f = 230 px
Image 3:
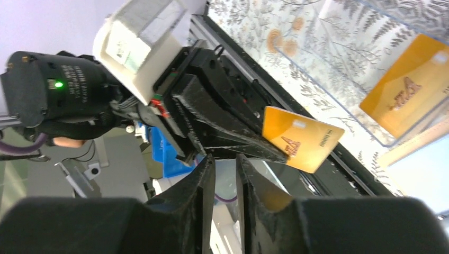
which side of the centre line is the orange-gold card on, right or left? right
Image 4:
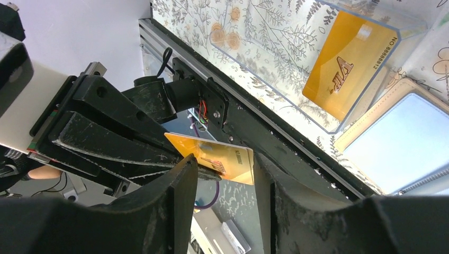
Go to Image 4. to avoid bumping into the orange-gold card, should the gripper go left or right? left
